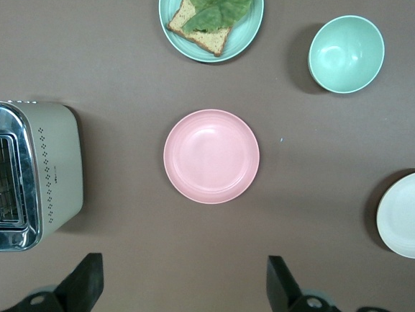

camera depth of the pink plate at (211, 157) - 60 cm
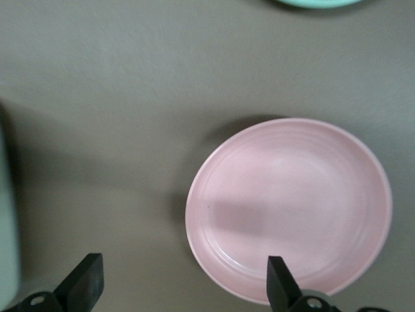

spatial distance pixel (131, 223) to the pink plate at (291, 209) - 17 cm
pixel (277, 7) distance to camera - 25 cm
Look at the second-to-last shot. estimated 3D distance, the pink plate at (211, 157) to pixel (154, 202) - 16 cm
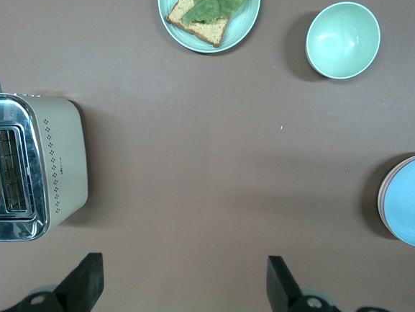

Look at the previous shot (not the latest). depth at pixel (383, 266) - 31 cm
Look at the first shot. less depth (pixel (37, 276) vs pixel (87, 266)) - pixel (87, 266)
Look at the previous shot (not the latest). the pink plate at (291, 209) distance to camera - 29 cm
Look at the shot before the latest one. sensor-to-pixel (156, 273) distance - 31 cm
